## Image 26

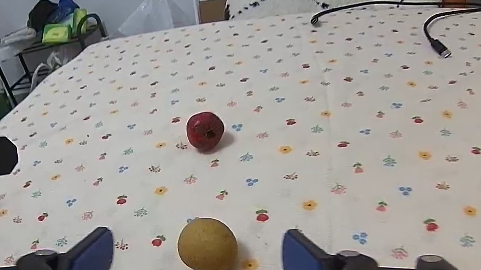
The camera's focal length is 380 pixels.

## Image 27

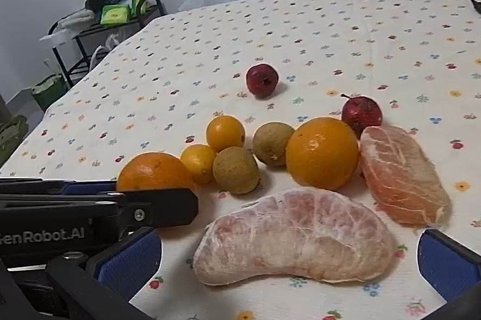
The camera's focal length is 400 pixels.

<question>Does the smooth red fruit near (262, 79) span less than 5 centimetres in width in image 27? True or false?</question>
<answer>True</answer>
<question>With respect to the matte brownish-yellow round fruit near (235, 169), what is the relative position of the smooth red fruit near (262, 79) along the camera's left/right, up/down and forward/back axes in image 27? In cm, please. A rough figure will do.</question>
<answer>right by 1 / up by 6 / forward by 8</answer>
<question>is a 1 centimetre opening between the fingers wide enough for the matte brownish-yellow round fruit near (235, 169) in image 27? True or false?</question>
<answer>False</answer>
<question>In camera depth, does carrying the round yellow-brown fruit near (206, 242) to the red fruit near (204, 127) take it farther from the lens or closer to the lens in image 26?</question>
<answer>farther</answer>
